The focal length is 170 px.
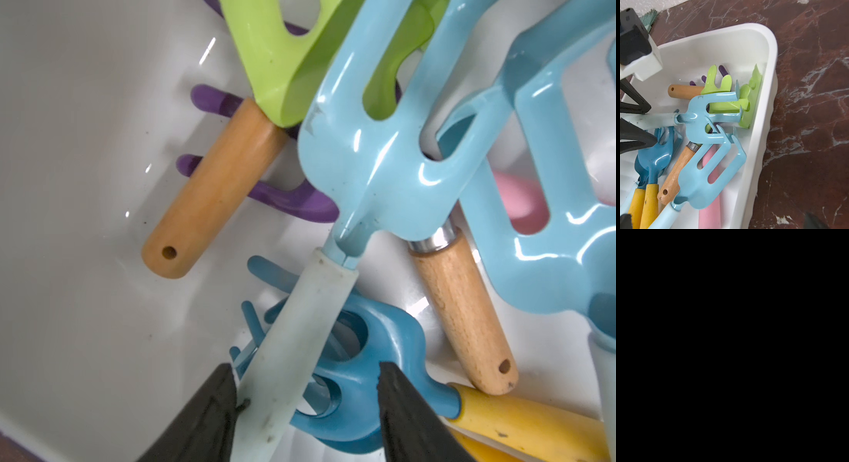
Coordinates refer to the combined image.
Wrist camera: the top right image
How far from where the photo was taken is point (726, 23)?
1.158 ft

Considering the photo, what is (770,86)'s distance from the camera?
162mm

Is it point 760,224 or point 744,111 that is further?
point 744,111

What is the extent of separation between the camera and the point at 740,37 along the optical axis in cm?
22.1

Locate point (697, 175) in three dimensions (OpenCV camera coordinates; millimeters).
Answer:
(-44, 65, 192)

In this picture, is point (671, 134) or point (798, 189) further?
point (671, 134)

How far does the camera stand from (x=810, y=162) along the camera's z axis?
7.46 inches

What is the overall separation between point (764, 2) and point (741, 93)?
0.642ft

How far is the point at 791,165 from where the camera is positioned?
0.643 ft

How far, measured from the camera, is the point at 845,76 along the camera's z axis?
0.693ft

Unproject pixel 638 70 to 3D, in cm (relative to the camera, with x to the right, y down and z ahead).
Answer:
(-8.7, -3.7, 14.9)

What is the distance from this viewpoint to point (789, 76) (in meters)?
0.243

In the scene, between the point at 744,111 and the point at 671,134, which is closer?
the point at 744,111

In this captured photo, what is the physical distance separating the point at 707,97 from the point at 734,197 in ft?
0.396

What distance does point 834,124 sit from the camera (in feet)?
0.641

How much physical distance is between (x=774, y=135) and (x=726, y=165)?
70 millimetres

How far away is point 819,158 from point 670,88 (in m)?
0.238
